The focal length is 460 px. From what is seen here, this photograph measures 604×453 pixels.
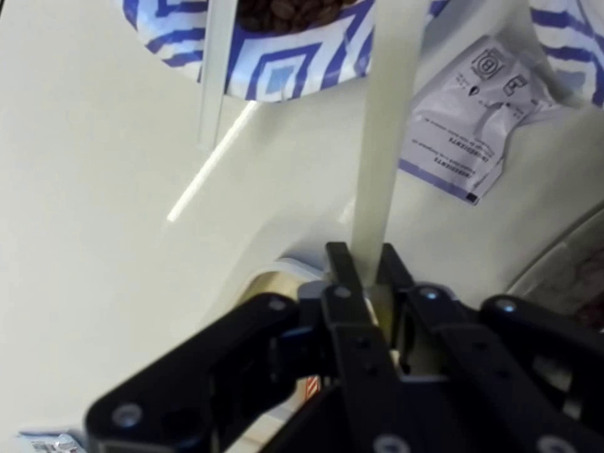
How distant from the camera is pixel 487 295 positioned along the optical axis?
0.994 feet

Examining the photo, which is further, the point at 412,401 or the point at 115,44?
the point at 115,44

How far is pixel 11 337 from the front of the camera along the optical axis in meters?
0.362

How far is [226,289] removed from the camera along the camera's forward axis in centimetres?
31.5

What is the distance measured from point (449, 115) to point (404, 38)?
0.372 ft

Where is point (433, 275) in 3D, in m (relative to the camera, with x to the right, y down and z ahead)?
(0.082, 0.031, 0.297)

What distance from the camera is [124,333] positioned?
351mm

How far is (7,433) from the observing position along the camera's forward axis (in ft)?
1.498

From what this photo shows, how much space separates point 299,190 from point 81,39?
0.136m

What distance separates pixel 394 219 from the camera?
0.273 meters

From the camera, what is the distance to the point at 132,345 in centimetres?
35.8

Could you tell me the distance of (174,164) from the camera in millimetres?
260

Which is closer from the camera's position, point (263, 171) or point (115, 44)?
point (115, 44)

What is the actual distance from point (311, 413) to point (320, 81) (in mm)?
141

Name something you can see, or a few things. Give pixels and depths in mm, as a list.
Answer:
- torn wrapper (466, 119): 226 mm

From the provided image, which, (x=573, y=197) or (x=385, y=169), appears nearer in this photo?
(x=385, y=169)

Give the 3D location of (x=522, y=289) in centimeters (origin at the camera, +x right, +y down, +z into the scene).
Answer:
(11.6, 3.3, 25.1)

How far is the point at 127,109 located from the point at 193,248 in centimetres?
9.7
